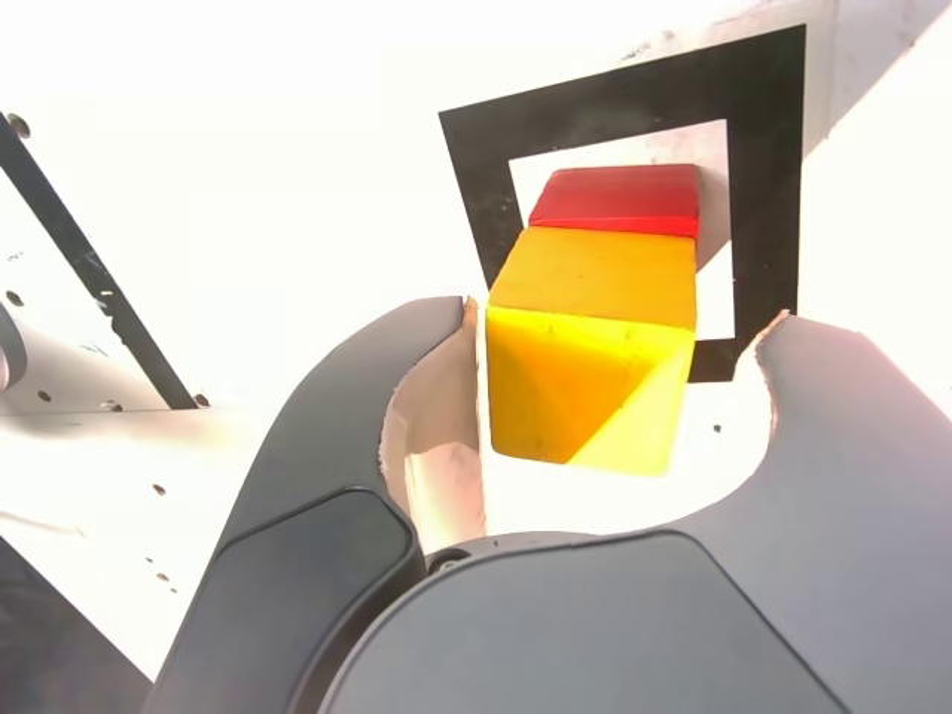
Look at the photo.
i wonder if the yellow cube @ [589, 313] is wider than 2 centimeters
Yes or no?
Yes

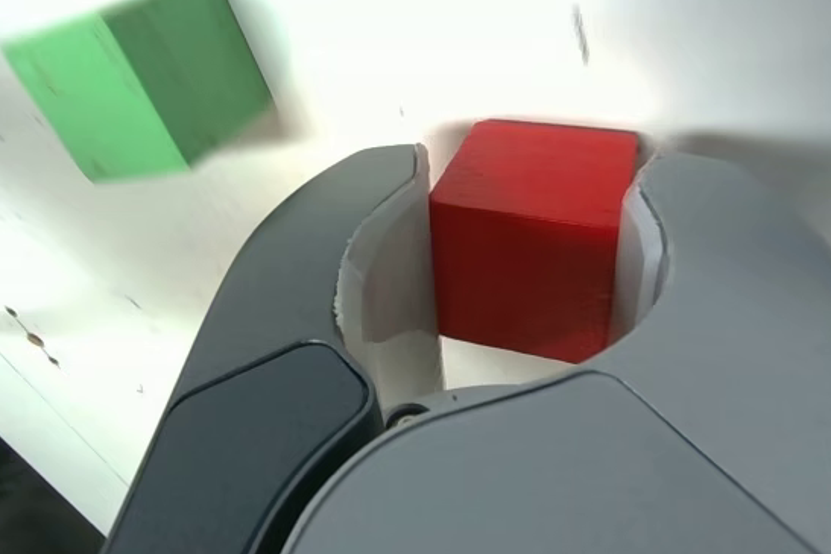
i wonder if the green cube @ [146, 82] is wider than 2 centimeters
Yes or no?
Yes

